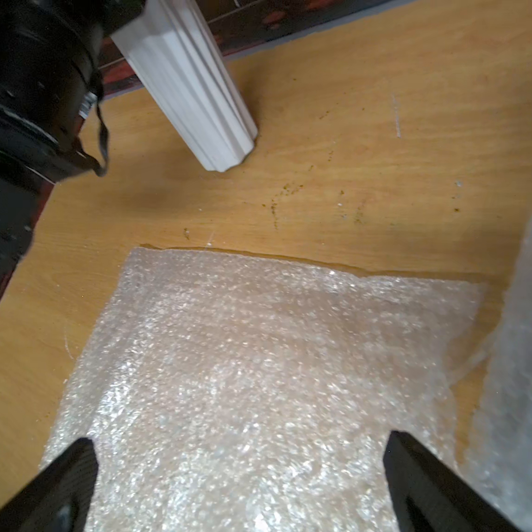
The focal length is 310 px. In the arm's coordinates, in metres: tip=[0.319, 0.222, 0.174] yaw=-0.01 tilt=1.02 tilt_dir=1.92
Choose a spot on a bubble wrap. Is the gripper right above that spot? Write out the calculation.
Bubble wrap: pixel (253, 371)
Where the gripper would land: (348, 447)
Error right in the picture ~ -0.075 m
Error up in the picture ~ 0.056 m
Picture right, in the arm's axes = (cos(yaw), sin(yaw)) = (cos(-0.01), sin(-0.01)) = (1.000, -0.010)
Picture up, in the arm's axes = (-sin(yaw), cos(yaw)) = (0.010, 1.000)
Move = error right * picture right + error up * picture up = -0.075 * (1.000, -0.010) + 0.056 * (0.010, 1.000) = (-0.074, 0.057) m
Goal = tip + move = (0.319, 0.222) + (-0.074, 0.057) = (0.245, 0.279) m
Length of the move = sqrt((-0.074)**2 + 0.057**2) = 0.093 m
Lined up (within 0.02 m)? 0.093 >= 0.02, so no
